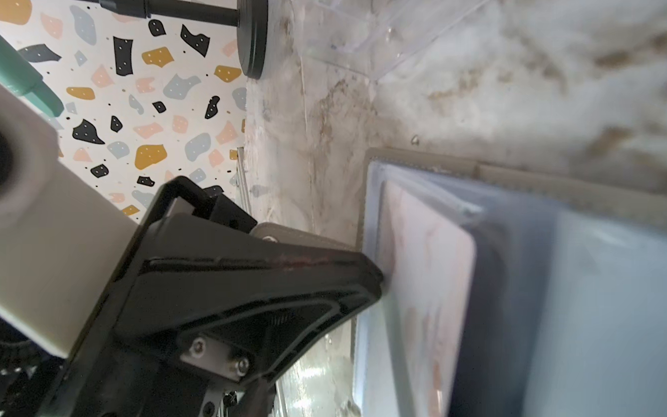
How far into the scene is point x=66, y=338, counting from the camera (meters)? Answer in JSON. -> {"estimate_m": 0.111}
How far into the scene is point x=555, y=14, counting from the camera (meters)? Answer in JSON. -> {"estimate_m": 0.065}
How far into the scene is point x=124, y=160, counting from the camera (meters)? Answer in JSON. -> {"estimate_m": 0.584}
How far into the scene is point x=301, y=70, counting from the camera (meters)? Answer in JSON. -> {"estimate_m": 0.225}
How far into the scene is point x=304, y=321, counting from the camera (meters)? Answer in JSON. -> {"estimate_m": 0.117}
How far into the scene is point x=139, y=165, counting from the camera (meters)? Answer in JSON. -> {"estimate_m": 0.597}
